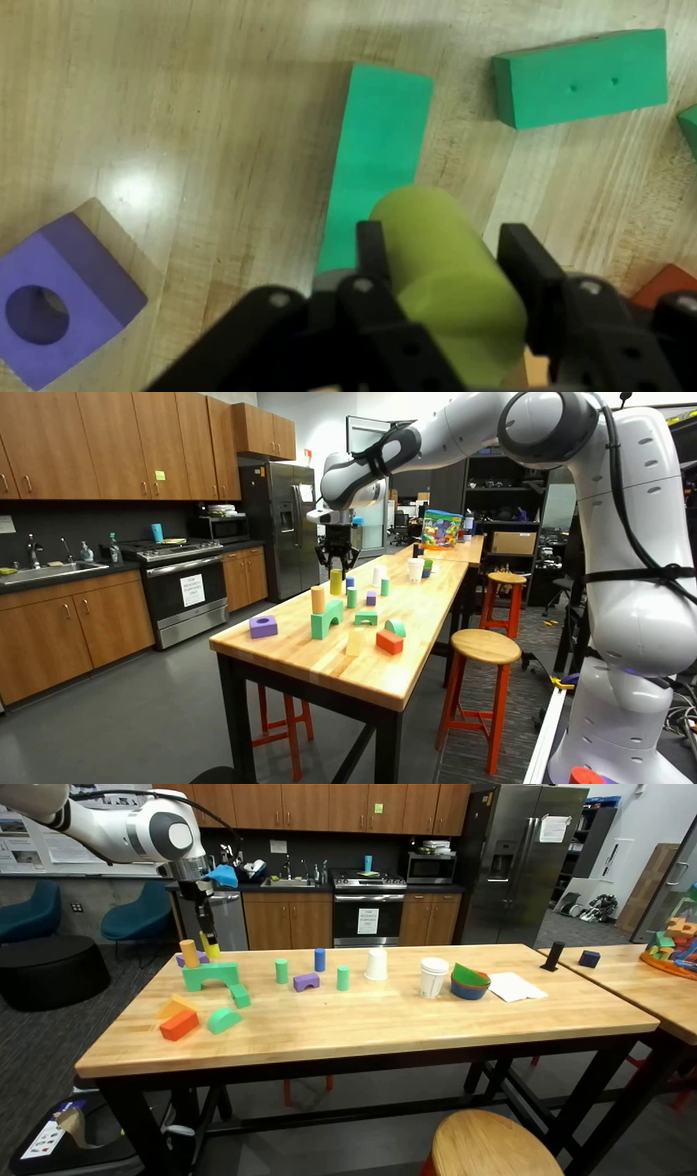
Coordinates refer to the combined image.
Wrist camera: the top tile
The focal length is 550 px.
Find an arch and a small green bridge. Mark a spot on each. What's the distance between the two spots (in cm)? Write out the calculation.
Arch: at (381, 138), depth ≈ 24.6 cm
Small green bridge: at (584, 80), depth ≈ 27.4 cm
Gap across the image ≈ 10.8 cm
Depth gap = 27.4 − 24.6 = 2.8 cm
Straight-line distance = √(gap across the image² + depth gap²) = √(10.8² + 2.8²) = 11.2 cm
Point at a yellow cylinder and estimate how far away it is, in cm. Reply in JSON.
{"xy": [454, 264], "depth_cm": 14.6}
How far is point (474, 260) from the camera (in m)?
0.15
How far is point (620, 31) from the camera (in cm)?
29.5
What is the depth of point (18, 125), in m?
0.34
